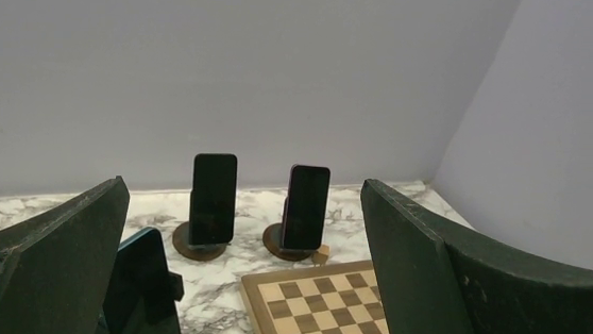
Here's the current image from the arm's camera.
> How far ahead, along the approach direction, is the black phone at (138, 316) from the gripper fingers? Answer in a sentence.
Only counting the approach direction, the black phone at (138, 316) is forward of the fingertip plane by 2.4 centimetres.
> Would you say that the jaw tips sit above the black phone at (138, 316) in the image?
Yes.
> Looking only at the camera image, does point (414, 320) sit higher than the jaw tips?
No.
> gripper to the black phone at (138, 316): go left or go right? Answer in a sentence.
To center on the black phone at (138, 316), the arm must translate left.
